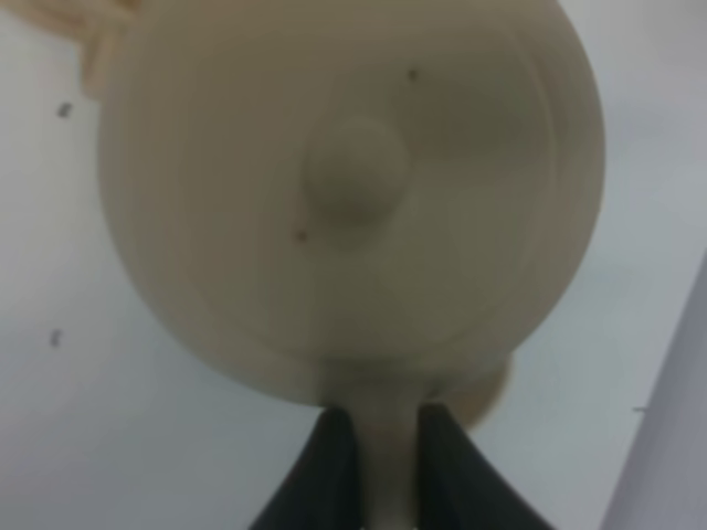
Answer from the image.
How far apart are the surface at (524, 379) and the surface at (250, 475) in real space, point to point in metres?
Around 0.150 meters, point to point.
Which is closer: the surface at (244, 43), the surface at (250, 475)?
Looks like the surface at (244, 43).
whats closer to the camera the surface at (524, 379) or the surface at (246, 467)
Should be the surface at (246, 467).
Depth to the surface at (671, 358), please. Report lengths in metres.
Around 0.410 meters.
